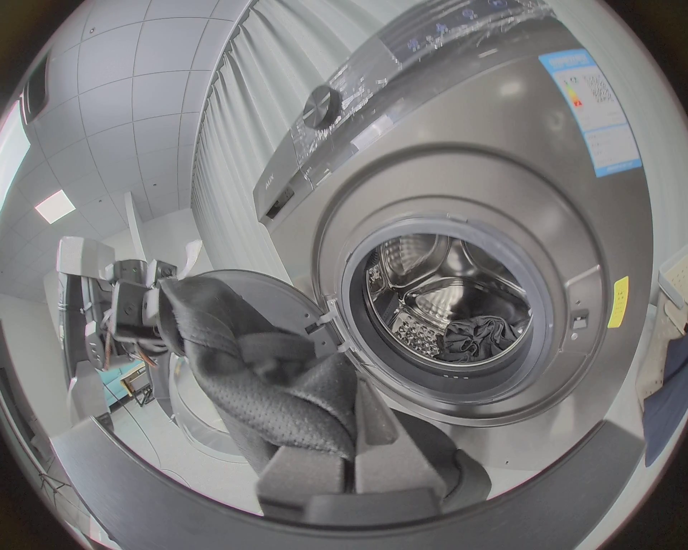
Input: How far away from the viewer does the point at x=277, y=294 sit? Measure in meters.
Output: ~0.330 m.
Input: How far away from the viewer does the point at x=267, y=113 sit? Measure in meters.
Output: ~0.885 m.
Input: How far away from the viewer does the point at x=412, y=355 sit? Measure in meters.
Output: ~0.374 m.
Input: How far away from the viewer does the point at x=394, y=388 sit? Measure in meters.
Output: ~0.357 m.
